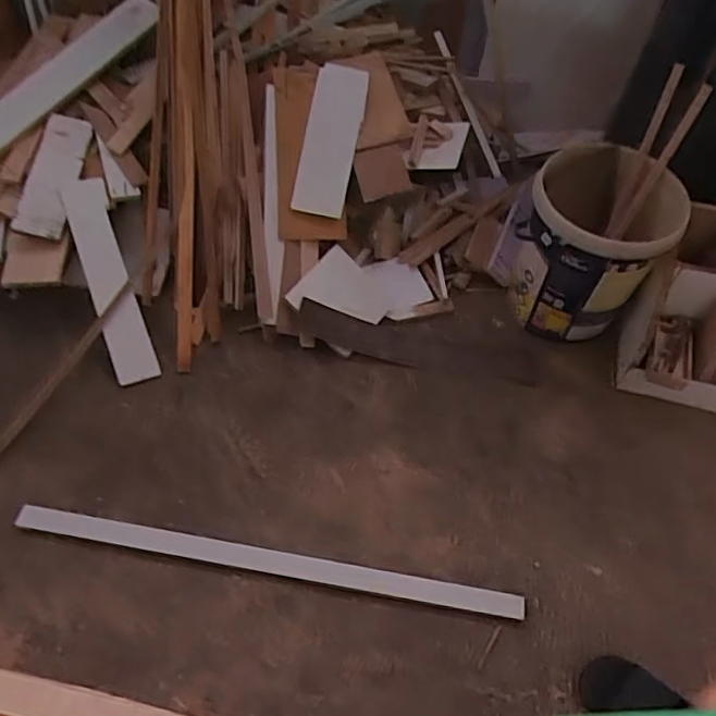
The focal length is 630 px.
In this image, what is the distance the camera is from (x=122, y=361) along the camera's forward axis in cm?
135.6

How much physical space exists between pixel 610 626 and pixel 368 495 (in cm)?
49.6

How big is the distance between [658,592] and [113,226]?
1.34 m

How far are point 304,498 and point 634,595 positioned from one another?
639 millimetres

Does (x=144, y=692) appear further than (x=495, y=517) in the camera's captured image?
No

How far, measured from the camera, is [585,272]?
49.18 inches

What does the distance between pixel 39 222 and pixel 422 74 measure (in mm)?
988

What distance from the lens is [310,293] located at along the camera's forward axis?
138.8cm

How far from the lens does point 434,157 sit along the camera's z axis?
1425 mm

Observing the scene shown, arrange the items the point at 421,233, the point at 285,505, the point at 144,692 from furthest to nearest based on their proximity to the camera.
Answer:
the point at 421,233 > the point at 285,505 > the point at 144,692

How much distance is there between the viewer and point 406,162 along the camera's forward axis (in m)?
1.44

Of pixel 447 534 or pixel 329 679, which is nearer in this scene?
pixel 329 679

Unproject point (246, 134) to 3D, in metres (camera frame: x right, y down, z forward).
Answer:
(-0.253, -0.508, 1.421)

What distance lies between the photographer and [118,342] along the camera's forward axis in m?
1.36

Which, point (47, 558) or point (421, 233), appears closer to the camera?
point (47, 558)

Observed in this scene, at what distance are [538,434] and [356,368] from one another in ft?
1.41

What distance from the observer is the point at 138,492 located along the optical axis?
1.24 metres

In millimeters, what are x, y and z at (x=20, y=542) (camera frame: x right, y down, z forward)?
(-616, 336, 1141)

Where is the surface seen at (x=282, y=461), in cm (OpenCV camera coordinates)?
(-15.7, 21.6, 130.2)

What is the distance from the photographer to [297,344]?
1.40 meters

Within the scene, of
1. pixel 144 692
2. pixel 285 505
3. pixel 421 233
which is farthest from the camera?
pixel 421 233

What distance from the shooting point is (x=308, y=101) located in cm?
139.5

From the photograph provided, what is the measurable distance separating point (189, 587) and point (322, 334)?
1.917 feet
